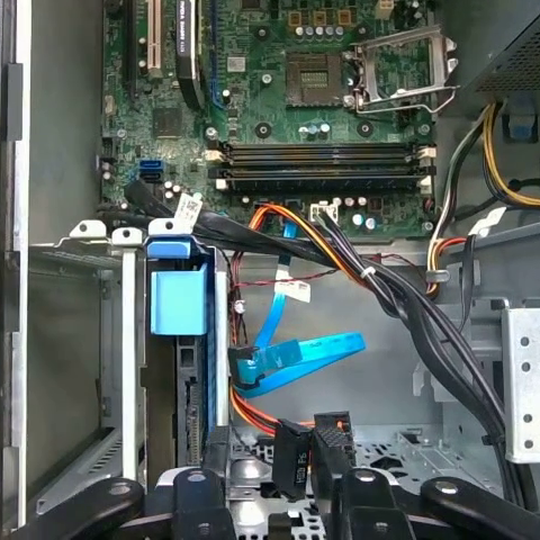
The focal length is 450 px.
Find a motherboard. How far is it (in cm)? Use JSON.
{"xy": [232, 98], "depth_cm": 33.1}
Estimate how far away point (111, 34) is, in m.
0.34
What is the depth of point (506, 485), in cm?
19.6
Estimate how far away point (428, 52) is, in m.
0.32
